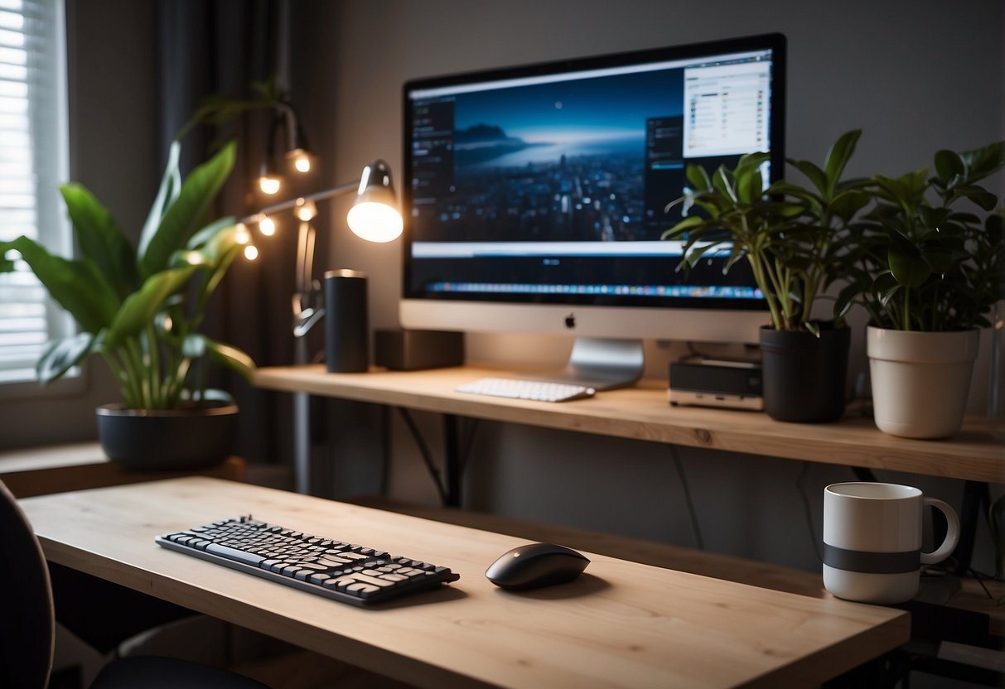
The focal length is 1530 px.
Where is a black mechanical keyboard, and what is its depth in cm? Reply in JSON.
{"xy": [308, 561], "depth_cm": 171.0}
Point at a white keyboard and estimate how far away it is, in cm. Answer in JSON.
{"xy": [527, 390], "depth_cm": 227.7}
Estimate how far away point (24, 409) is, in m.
2.747
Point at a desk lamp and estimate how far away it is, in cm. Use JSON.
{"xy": [306, 296], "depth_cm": 273.0}
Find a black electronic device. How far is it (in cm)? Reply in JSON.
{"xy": [583, 197], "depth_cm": 235.0}
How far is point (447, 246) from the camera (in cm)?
253.6
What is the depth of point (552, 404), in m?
2.202
